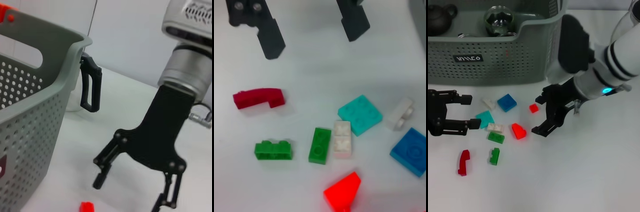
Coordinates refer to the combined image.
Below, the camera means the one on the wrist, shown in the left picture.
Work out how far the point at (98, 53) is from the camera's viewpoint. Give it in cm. 93.5 centimeters
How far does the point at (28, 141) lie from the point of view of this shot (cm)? 23.5 centimeters
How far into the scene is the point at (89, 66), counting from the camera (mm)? 510 millimeters
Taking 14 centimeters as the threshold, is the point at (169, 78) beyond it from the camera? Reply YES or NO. YES
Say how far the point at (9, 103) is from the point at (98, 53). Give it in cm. 59.8 centimeters
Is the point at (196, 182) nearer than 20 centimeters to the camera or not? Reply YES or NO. NO
